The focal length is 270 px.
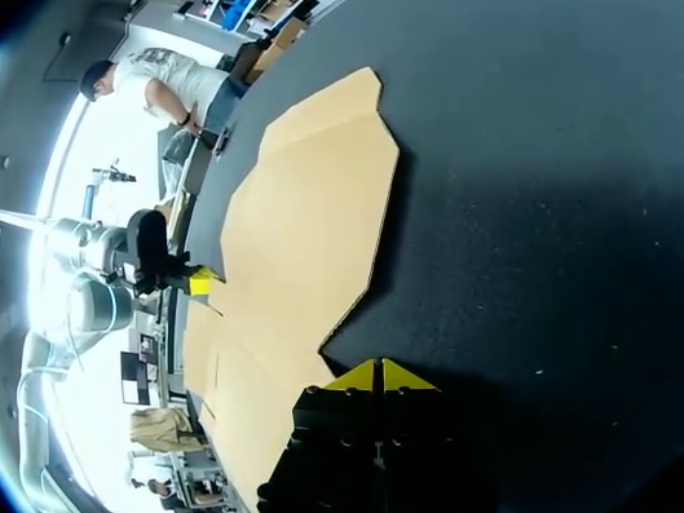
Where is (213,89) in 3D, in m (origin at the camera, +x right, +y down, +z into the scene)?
(-0.594, -0.731, 0.950)

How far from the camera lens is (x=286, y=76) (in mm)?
328

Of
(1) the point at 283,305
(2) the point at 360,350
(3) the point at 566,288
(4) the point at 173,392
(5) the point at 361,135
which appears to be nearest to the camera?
(3) the point at 566,288

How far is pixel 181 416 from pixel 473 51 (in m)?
3.022

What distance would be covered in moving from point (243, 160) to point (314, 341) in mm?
310

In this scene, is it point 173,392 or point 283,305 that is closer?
point 283,305

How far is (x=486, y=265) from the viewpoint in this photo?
81 millimetres

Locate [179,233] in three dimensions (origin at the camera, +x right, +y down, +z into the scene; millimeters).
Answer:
(-830, -116, 1199)

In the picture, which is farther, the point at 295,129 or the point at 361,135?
the point at 295,129

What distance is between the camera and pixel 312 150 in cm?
18.9

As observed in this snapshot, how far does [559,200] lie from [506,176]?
0.022 metres

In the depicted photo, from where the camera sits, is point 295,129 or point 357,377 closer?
point 357,377

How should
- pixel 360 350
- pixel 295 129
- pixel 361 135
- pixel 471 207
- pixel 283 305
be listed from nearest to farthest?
pixel 471 207
pixel 360 350
pixel 361 135
pixel 283 305
pixel 295 129

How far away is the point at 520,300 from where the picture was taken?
0.228 ft

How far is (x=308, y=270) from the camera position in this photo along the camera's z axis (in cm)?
15.8

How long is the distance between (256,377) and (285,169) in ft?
0.560

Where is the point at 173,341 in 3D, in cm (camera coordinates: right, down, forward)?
(-90.3, 44.1, 119.3)

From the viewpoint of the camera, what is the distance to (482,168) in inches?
3.46

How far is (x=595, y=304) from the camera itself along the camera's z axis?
50mm

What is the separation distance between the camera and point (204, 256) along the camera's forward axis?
42.3cm

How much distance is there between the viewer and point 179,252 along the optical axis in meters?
1.205

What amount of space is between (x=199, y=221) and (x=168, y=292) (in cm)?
89.3

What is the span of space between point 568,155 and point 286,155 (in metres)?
0.214
